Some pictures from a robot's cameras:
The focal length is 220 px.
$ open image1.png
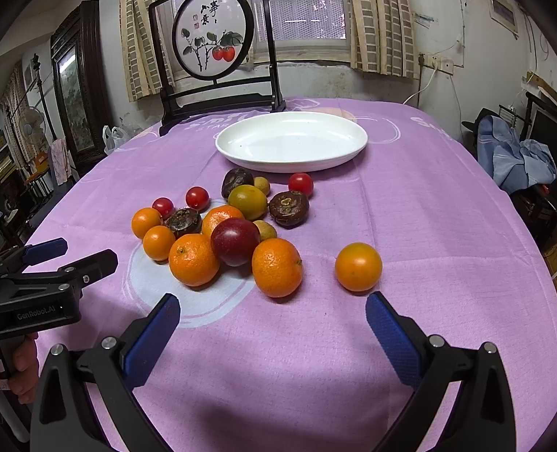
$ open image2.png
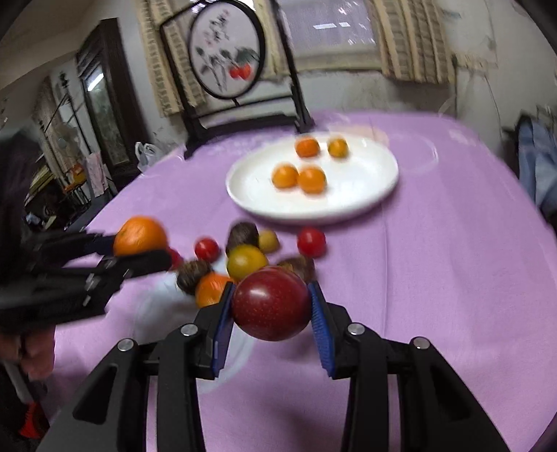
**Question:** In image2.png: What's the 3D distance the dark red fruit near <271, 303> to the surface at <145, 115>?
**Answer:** 1848 mm

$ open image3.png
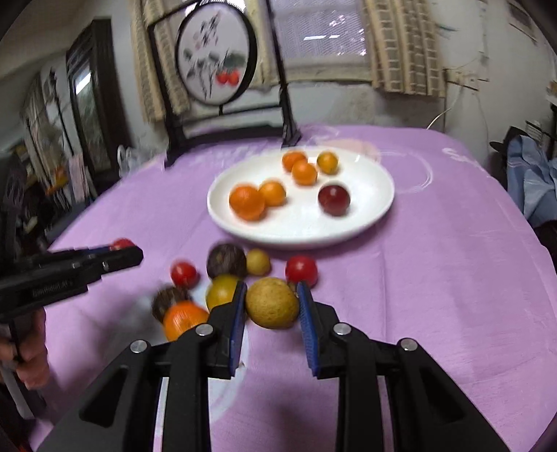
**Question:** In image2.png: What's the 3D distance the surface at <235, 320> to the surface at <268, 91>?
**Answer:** 1214 mm

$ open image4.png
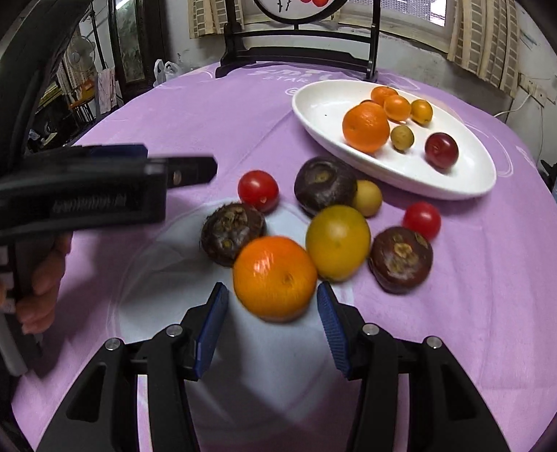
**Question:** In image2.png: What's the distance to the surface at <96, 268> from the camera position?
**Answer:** 91 mm

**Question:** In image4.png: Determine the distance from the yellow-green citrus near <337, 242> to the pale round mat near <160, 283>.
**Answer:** 113 mm

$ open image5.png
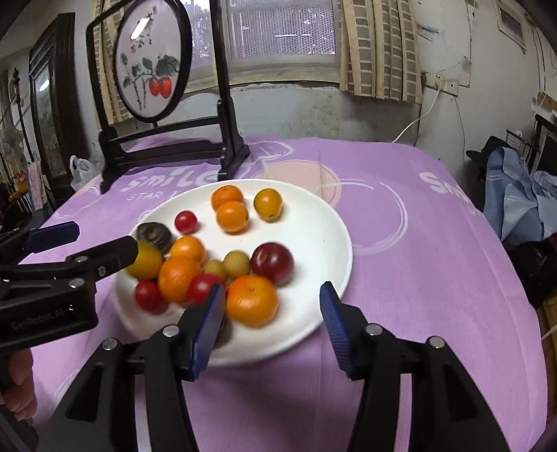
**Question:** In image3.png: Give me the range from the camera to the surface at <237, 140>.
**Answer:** 538 mm

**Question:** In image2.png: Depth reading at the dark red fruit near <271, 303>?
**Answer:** 91 mm

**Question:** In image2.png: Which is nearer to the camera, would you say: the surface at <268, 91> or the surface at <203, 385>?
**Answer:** the surface at <203, 385>

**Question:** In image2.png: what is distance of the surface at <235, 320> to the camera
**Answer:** 97 mm

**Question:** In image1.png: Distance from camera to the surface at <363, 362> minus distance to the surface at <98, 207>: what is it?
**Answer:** -181 mm

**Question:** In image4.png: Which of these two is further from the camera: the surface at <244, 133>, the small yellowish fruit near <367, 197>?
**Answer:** the surface at <244, 133>

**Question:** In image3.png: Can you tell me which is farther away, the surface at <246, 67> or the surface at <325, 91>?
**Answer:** the surface at <325, 91>

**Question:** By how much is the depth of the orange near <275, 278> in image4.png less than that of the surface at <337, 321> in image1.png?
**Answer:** 51 mm

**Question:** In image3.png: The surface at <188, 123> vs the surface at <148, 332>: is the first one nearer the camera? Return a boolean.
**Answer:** false

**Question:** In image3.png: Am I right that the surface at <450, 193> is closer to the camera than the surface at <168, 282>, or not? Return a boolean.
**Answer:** false

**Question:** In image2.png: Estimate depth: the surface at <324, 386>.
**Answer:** 127 mm

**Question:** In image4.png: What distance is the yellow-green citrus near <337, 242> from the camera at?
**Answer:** 110 mm

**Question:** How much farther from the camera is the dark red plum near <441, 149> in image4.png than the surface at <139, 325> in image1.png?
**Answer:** 96 mm

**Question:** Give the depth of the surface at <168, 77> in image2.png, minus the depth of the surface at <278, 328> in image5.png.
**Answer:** 743 mm

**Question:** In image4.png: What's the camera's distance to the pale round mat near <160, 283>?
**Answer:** 128 mm

